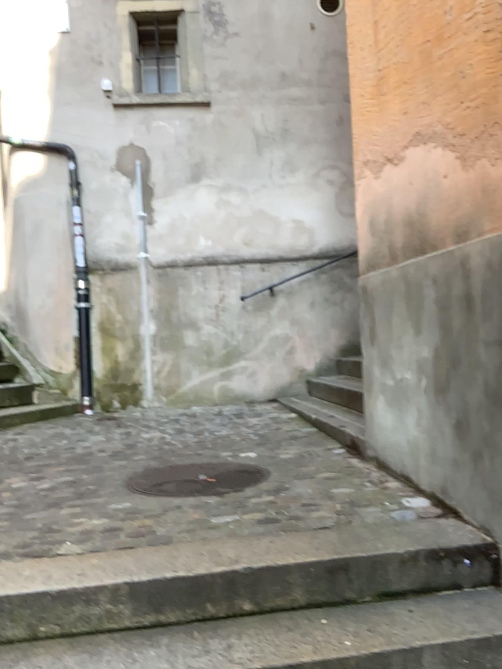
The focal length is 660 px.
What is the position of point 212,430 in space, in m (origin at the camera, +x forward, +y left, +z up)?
(4.45, 0.26, -0.65)

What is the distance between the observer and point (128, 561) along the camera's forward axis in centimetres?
215

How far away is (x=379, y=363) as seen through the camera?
3224mm

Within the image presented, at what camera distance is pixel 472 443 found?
233 cm

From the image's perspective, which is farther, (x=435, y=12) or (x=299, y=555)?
(x=435, y=12)

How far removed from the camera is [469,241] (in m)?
2.28

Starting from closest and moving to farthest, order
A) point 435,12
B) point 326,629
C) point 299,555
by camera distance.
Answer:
point 326,629, point 299,555, point 435,12

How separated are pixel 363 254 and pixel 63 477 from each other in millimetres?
1895

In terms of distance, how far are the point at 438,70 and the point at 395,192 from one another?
61 centimetres

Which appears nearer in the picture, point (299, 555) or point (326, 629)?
point (326, 629)

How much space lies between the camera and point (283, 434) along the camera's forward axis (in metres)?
4.17

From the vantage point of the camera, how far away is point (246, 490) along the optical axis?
9.65ft

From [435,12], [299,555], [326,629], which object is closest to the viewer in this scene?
[326,629]

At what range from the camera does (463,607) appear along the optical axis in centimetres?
206

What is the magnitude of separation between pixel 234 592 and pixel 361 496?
0.84 m

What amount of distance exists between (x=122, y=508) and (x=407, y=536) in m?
1.17

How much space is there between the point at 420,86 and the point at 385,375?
129 cm

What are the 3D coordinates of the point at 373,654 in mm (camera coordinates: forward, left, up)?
(1854, -343, -897)

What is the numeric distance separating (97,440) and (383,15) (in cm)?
303

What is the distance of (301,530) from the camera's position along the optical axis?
2.38 m

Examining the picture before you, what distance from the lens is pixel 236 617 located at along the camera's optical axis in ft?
6.78

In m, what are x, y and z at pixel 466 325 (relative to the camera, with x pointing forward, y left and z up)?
(2.33, -0.76, 0.03)
